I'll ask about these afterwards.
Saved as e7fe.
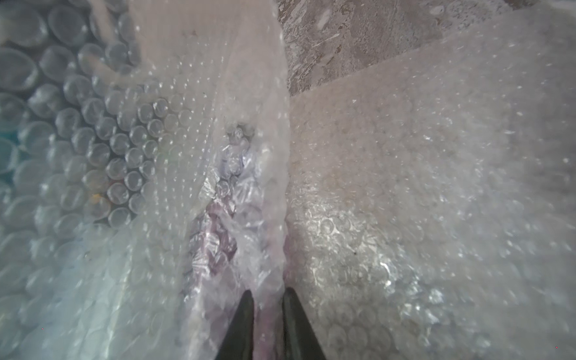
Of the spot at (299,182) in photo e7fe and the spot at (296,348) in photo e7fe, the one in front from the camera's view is the spot at (296,348) in photo e7fe.
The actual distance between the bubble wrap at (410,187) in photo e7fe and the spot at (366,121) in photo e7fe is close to 6.0 cm.
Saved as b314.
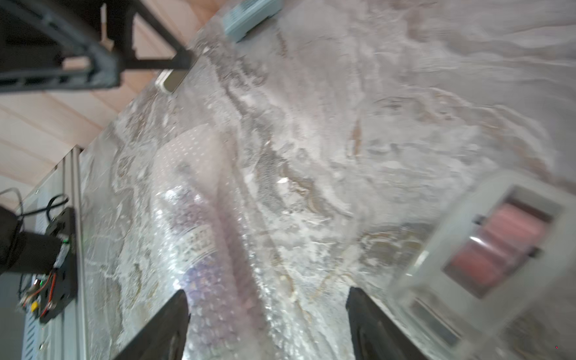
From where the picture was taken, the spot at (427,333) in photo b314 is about 17.3 cm away.
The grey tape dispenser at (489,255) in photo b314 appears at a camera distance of 14.9 cm.
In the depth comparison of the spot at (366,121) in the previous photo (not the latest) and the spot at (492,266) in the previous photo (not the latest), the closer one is the spot at (492,266) in the previous photo (not the latest).
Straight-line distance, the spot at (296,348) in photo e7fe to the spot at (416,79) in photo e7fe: 18.6 cm.
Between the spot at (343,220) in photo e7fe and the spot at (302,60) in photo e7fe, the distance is 17.8 cm.
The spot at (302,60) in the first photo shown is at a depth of 24.3 cm.
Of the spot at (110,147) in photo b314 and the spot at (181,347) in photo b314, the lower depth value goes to the spot at (181,347) in photo b314.
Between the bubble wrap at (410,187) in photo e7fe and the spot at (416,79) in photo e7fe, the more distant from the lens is the spot at (416,79) in photo e7fe.
